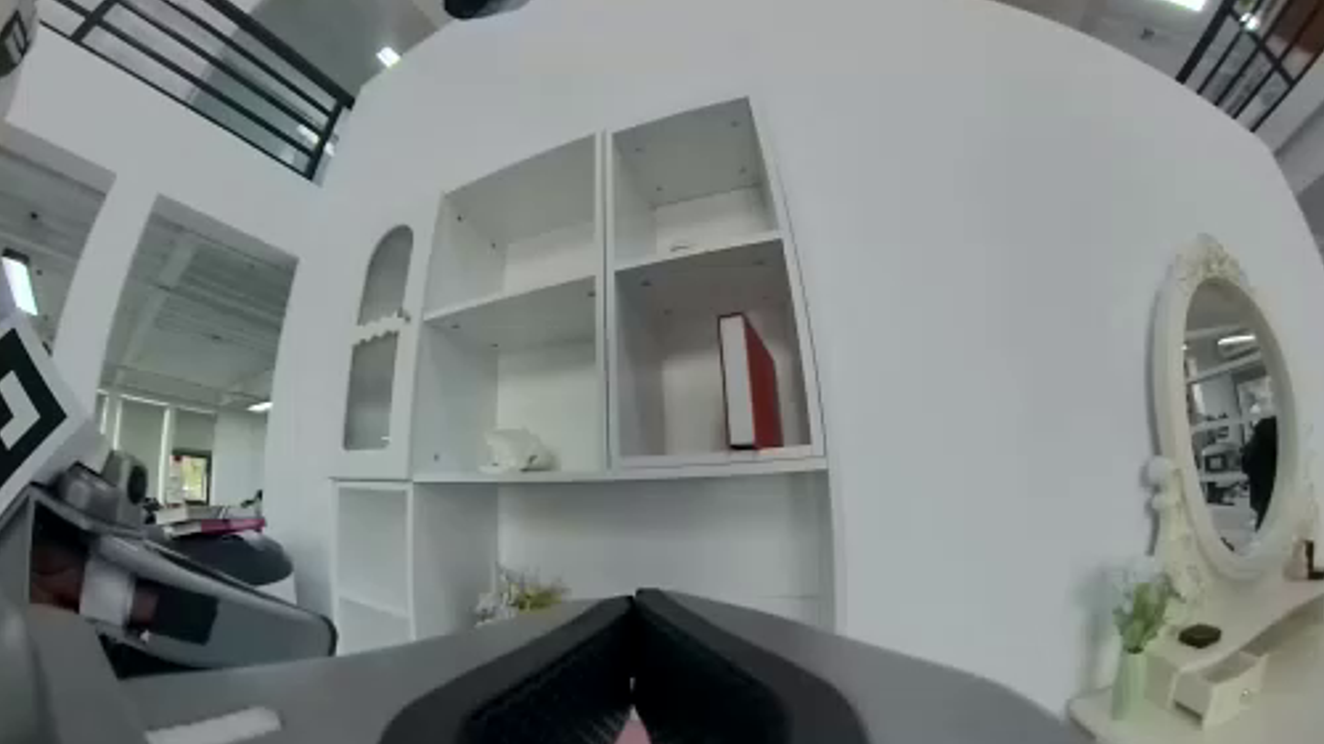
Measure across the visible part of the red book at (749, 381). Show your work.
True size ≈ 16.8 cm
Edge pixels: (743, 317), (756, 448)
Apparent size = √((756 − 743)² + (448 − 317)²) = 132 px
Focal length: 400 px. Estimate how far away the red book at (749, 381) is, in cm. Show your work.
Distance from the camera = focal length × true size ÷ apparent size = 400 × 16.8 ÷ 132 = 50.9 cm
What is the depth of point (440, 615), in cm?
67.9
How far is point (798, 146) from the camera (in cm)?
77.5
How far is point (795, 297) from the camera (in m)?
0.502
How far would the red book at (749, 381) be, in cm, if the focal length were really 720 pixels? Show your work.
Distance from the camera = focal length × true size ÷ apparent size = 720 × 16.8 ÷ 132 = 91.6 cm
